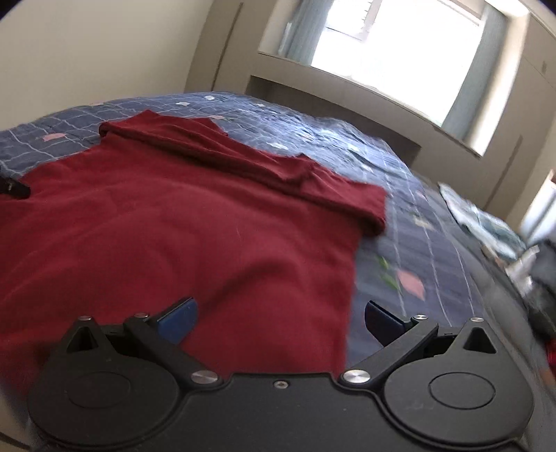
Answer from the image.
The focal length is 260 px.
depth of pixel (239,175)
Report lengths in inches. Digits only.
13.3
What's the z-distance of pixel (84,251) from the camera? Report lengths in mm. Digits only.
144
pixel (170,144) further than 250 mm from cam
yes
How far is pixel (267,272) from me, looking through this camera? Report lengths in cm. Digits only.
19.6
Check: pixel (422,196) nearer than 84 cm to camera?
yes
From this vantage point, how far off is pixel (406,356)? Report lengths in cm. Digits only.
6.5
